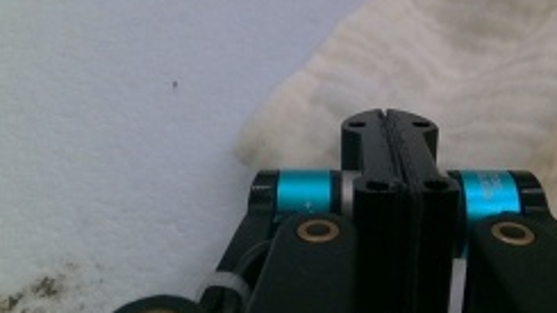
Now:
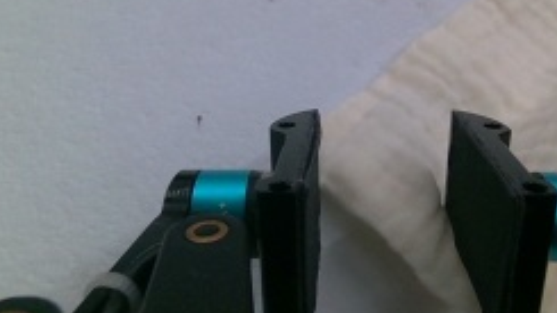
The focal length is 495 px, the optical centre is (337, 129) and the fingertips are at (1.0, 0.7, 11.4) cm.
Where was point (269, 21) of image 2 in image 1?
out of view
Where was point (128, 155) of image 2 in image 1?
[115, 121]
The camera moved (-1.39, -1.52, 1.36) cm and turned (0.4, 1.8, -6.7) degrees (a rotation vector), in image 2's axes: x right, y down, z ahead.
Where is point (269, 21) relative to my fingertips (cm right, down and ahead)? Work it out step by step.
In image 1: out of view, so can't triangulate
Depth by eye: about 14.9 cm
Right of the camera = (x - centre x) * depth / focal length = (269 - 337) * 14.9 / 495 = -2.0 cm
Down from the camera = (y - centre y) * depth / focal length = (21 - 129) * 14.9 / 495 = -3.3 cm
Offset = (right, down, depth) - fingertips = (-2.0, -3.3, 14.9) - (1.0, 0.7, 11.4) = (-3.0, -4.0, 3.5) cm
Would the fingertips close on that exact spot? no
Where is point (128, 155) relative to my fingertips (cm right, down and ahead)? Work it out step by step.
In image 1: (115, 121)
Lens distortion: small
With the camera's turn undone = (115, 121) rotated by (-0.4, -1.8, 6.7) degrees = (98, 97)
Parallax in y = 97 - 155 = -58 px
Pixels from centre = 97 - 129 = -32 px
Depth = (focal length * move down - pixels from centre * move ahead) / parallax = (495 * (-1.52) - (-32) * 1.36) / (-58) = (-752.4 - (-43.52)) / (-58) = -708.88 / (-58) = 12.2 cm
Right of the camera = (x - centre x) * depth / focal length = (128 - 337) * 12.2 / 495 = -5.2 cm
Down from the camera = (y - centre y) * depth / focal length = (155 - 129) * 12.2 / 495 = 0.6 cm
Offset = (right, down, depth) - fingertips = (-5.2, 0.6, 12.2) - (1.0, 0.7, 11.4) = (-6.2, -0.1, 0.8) cm
Would the fingertips close on that exact spot? no
